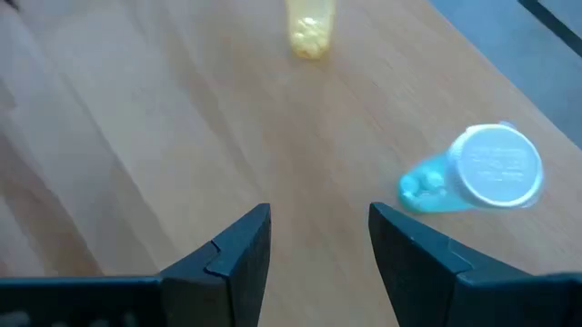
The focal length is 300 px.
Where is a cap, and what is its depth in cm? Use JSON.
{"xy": [496, 169], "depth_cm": 8.9}
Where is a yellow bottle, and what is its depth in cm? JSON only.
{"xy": [310, 13], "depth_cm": 15.7}
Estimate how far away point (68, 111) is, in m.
0.317
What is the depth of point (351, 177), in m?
0.156
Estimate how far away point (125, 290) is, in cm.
3.5
